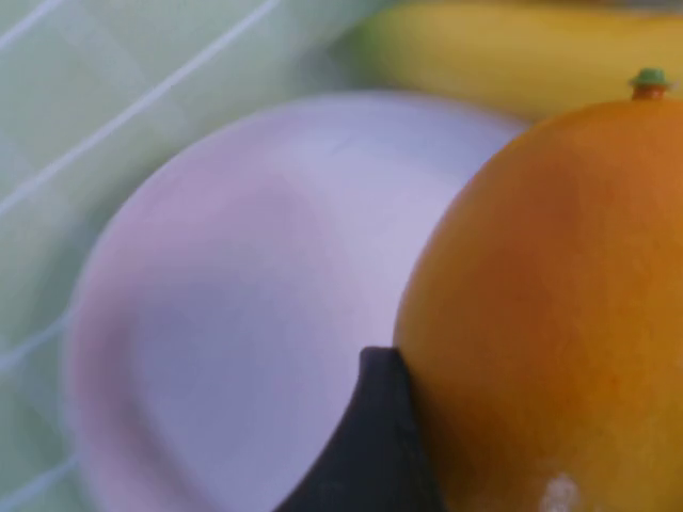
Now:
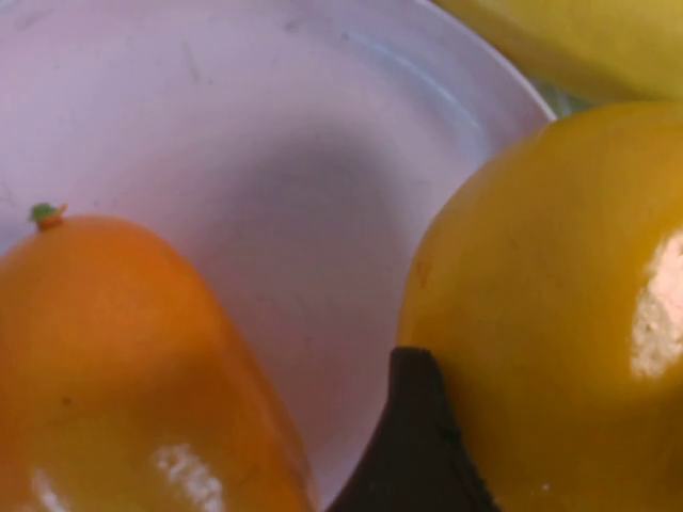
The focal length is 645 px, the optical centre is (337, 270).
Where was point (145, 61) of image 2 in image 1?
[248, 199]
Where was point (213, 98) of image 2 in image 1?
[304, 212]
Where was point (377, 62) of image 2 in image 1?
[425, 149]
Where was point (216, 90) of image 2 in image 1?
[305, 206]
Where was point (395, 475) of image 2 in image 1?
on the gripper
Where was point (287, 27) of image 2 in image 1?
[348, 143]
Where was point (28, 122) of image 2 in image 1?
[171, 269]
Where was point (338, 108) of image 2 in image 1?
[403, 192]
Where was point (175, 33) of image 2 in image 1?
[265, 173]
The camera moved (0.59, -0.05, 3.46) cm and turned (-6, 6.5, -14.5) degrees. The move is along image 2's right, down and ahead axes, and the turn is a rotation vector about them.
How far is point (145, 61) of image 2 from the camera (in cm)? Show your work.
In image 1: (248, 199)
Lens distortion: small
Corrected for the turn = (248, 199) rotated by (6, -6.5, 14.5) degrees = (201, 98)
Disparity in x = 201 - 145 = 56 px
Pixels from centre = 201 - 337 = -136 px
Depth = (focal length * move right - pixels from centre * move ahead) / disparity = (645 * 0.59 - (-136) * 3.46) / 56 = (380.55 - (-470.56)) / 56 = 851.11 / 56 = 15.2 cm
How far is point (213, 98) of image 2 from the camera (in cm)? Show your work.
In image 1: (304, 212)
Lens distortion: small
Corrected for the turn = (304, 212) rotated by (6, -6.5, 14.5) degrees = (254, 127)
Disparity in x = 254 - 213 = 41 px
Pixels from centre = 254 - 337 = -83 px
Depth = (focal length * move right - pixels from centre * move ahead) / disparity = (645 * 0.59 - (-83) * 3.46) / 41 = (380.55 - (-287.18)) / 41 = 667.73 / 41 = 16.3 cm
